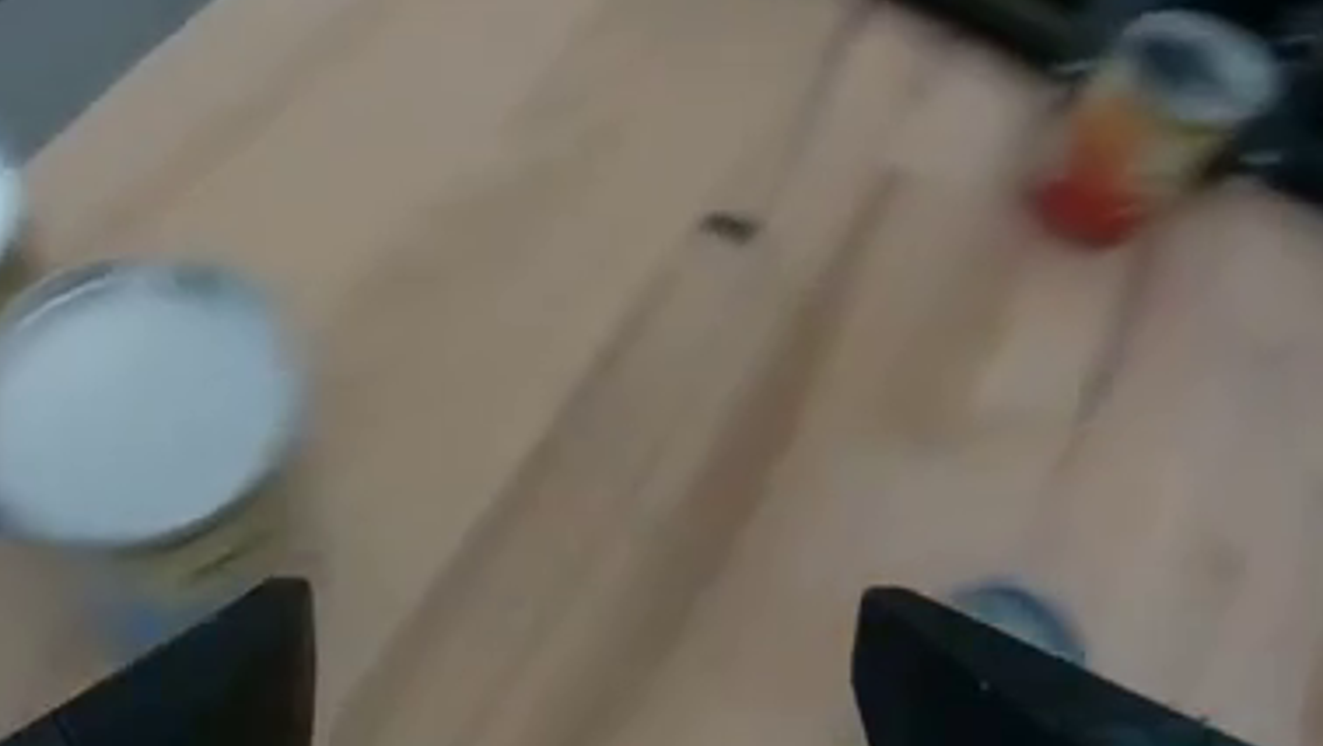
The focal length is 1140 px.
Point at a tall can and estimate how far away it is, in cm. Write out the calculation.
Location: (127, 404)
Endpoints: (1, 531), (287, 340)
Size in the image = sqrt((287 - 1)^2 + (531 - 340)^2) = 344 px
Real size ≈ 6.8 cm
Distance from the camera = focal length * real size / size in the image = 1140 * 6.8 / 344 = 22.5 cm
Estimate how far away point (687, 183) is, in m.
0.395
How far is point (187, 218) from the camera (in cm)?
37.0
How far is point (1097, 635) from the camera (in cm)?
49.5
